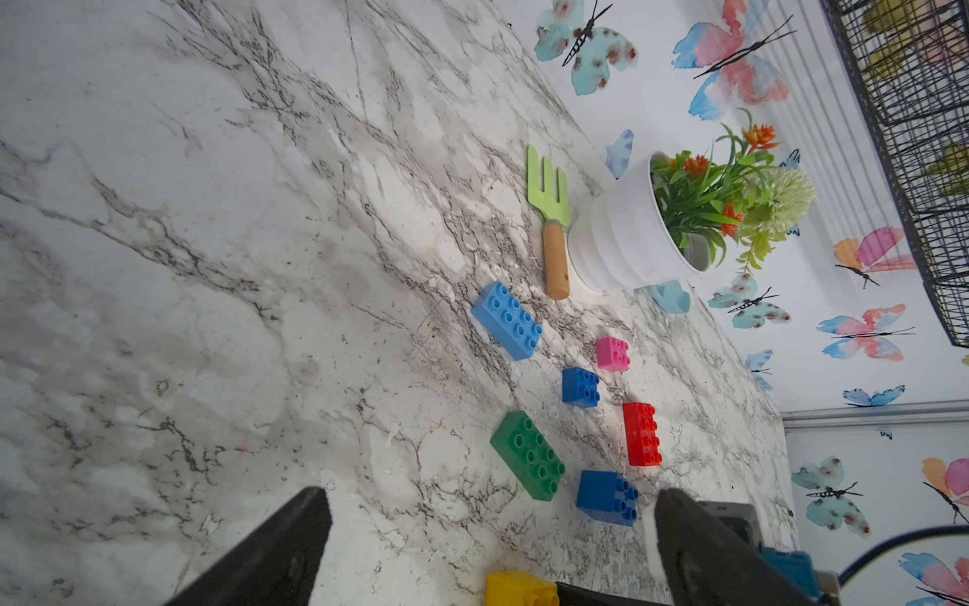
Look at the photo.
[INFO] width of the light-blue studded plastic brick at (509, 322) in scene: 3.5 cm
[INFO] the green brick at (520, 443) range from camera: 26.3 cm
[INFO] the green brick at (520, 443) width across: 3.5 cm
[INFO] the green brick at (520, 443) long side: 6.8 cm
[INFO] the yellow brick at (516, 588) depth from viewpoint: 21.5 cm
